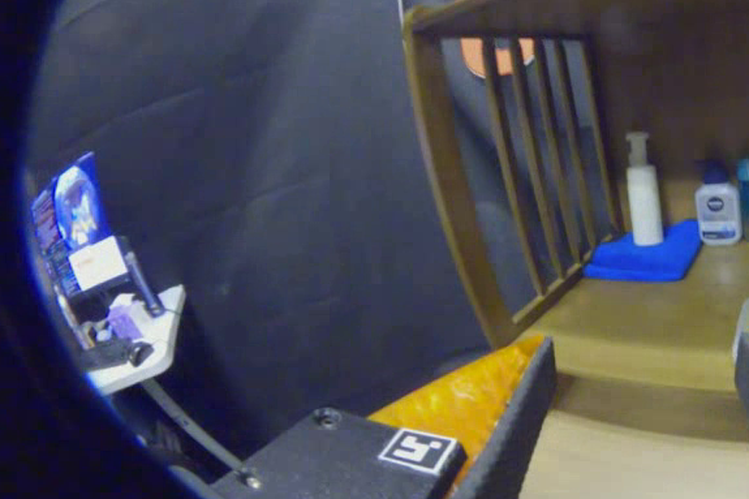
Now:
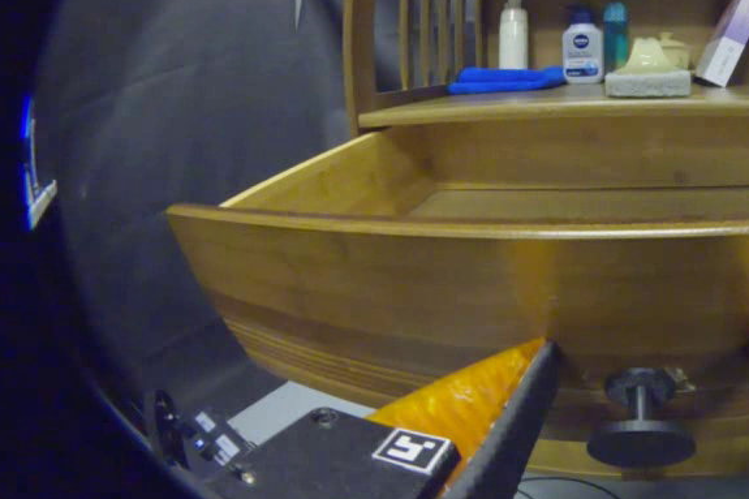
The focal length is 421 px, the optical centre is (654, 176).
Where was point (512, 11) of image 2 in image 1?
[638, 169]
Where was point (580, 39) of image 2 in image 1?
[714, 202]
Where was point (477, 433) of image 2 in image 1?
on the gripper
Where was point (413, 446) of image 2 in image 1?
on the gripper
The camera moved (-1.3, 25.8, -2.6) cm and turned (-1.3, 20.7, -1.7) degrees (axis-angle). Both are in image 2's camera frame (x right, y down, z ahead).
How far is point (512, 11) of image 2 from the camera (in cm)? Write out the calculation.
Same point in image 1: (638, 169)
Lens distortion: too large to triangulate
Depth ~ 57.0 cm
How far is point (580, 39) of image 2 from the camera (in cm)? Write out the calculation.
Same point in image 1: (714, 202)
Lens distortion: too large to triangulate
Depth ~ 58.8 cm
